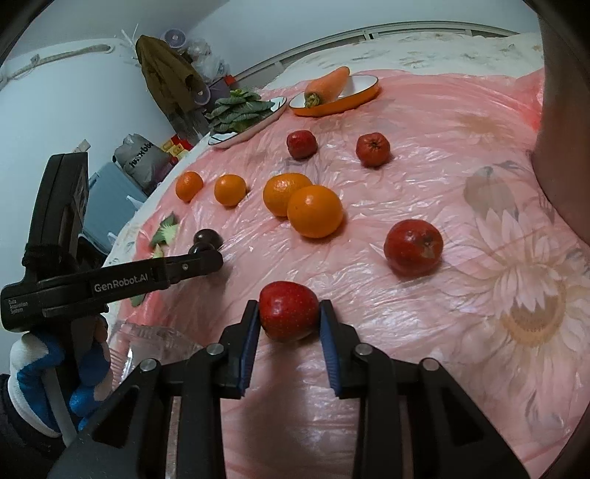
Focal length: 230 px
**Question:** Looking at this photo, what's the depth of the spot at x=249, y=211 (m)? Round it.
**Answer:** 0.22 meters

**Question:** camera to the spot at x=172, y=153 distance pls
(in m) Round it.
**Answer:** 1.55 meters

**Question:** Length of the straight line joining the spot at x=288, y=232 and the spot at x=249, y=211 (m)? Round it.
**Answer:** 0.06 meters

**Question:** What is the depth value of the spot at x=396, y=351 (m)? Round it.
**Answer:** 0.09 meters

